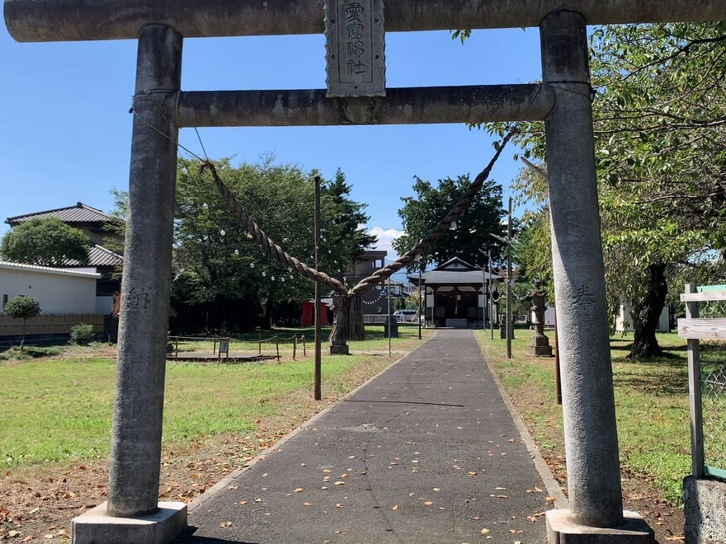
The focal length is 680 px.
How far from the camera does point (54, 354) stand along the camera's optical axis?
26.8m

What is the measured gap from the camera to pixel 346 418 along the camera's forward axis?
11485mm

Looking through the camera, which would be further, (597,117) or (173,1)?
(597,117)

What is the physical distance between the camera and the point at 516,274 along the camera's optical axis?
4235cm

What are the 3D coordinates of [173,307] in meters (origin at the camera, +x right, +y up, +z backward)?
(-10.26, -1.94, -37.84)

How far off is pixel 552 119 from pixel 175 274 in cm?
3461

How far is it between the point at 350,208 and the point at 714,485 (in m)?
60.3

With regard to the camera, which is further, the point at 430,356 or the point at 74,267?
the point at 74,267

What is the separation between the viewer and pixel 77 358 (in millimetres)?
25057

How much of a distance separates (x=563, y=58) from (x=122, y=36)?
357cm

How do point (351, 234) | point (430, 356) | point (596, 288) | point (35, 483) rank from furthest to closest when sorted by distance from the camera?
point (351, 234), point (430, 356), point (35, 483), point (596, 288)

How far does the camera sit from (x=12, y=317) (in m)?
30.3

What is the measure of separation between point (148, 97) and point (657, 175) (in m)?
6.71

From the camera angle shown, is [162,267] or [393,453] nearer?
[162,267]

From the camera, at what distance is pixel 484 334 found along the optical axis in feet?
155

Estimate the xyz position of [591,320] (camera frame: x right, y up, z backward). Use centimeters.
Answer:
(166, -35, -490)

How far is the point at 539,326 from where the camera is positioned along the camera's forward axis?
2824cm

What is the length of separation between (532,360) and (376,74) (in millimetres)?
20501

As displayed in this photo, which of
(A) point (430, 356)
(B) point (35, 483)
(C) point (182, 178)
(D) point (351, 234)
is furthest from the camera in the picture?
(D) point (351, 234)

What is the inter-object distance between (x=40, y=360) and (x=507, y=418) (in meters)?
18.9

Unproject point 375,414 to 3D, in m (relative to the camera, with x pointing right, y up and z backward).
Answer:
(0.23, -2.47, -11.95)

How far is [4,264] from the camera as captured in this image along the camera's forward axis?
99.9 ft

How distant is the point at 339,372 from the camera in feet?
64.1
